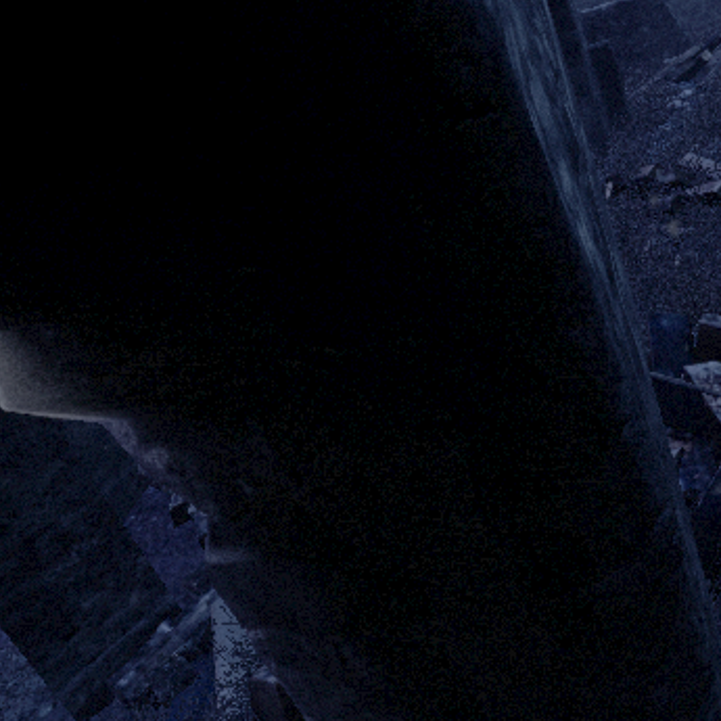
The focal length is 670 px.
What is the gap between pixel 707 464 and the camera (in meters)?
2.83

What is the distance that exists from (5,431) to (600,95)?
24.9ft

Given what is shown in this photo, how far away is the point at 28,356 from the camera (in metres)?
1.08

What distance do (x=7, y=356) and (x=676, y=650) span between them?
1349 millimetres

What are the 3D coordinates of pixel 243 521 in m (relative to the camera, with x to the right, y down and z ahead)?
(-0.20, 0.29, 1.37)

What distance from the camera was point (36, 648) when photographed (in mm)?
3638

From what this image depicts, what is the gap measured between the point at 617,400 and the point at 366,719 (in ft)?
2.97

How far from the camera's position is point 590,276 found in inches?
42.7

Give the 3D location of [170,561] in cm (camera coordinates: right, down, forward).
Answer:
(-115, 123, 481)

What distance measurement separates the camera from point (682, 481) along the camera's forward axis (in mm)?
2838

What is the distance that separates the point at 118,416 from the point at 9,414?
7.99 feet

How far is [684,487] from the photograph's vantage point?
9.22 feet

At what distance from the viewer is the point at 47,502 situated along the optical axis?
3562 mm

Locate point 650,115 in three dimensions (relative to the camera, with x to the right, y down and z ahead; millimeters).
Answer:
(4068, -3423, 8427)

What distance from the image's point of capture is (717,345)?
3174 millimetres

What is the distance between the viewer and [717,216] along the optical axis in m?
4.89
